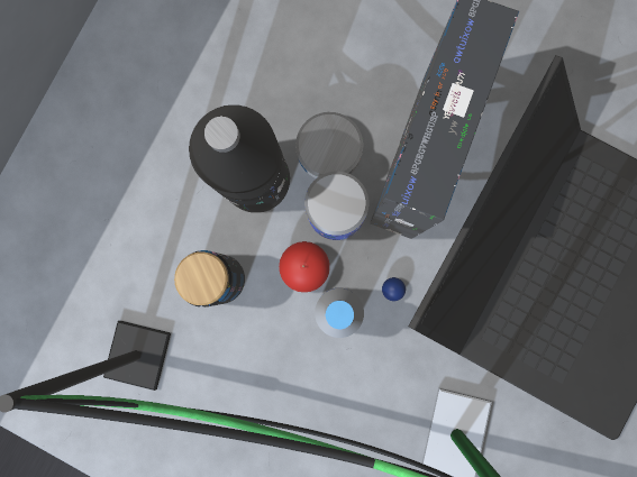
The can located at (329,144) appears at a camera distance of 962 mm.
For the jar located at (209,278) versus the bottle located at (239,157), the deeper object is the jar.
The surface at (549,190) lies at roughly 976 mm from the camera.
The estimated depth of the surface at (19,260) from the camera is 998 mm.
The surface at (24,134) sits 1007 mm from the camera.
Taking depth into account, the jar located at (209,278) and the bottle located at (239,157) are 174 mm apart.
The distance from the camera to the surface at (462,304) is 886 mm.
